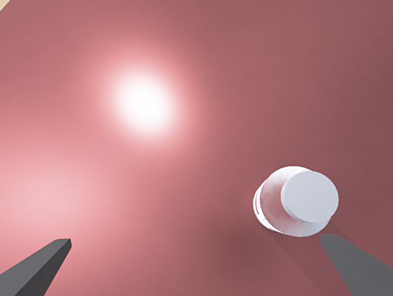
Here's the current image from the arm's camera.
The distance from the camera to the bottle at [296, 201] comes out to 14.5 cm.
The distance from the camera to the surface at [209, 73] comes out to 31.0 cm.
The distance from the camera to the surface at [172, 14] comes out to 34.5 cm.
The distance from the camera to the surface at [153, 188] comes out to 28.0 cm.
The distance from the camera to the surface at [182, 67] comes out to 31.9 cm.
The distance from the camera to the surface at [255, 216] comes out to 25.5 cm.
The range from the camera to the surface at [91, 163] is 30.0 cm.
